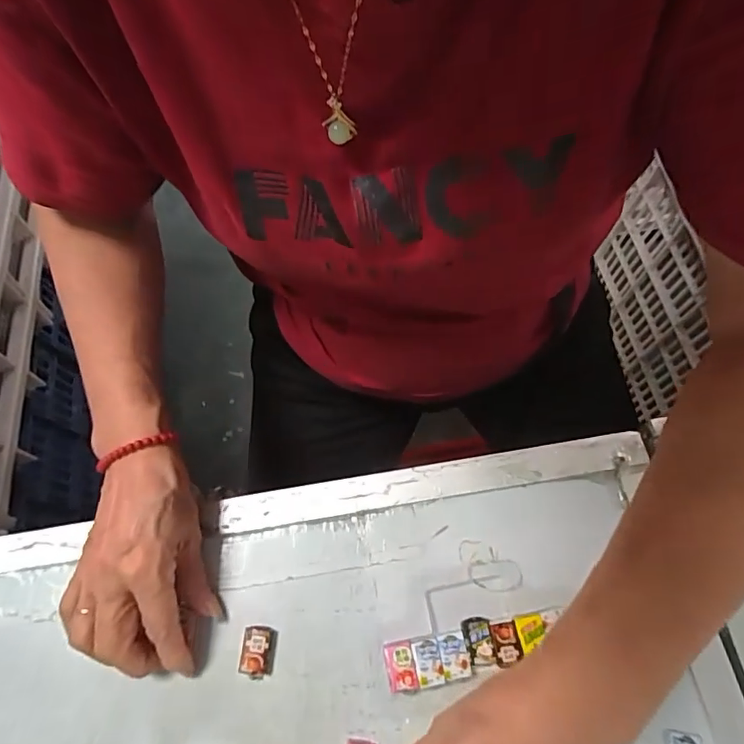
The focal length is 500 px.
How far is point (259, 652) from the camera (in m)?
0.308
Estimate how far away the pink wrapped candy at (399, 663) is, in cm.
31.1
